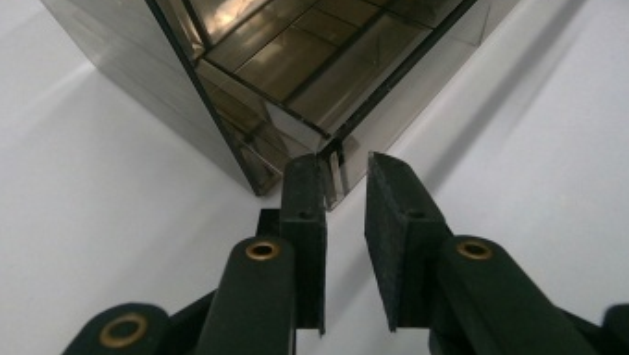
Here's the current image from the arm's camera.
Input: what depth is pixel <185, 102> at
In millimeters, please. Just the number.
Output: 113
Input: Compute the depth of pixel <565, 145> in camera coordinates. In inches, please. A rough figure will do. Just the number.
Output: 6
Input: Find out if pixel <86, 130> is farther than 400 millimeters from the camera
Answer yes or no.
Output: No.
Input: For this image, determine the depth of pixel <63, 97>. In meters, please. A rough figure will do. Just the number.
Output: 0.21
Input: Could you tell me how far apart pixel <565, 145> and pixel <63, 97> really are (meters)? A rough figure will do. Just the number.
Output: 0.24
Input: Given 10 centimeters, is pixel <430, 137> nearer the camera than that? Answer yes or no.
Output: No.
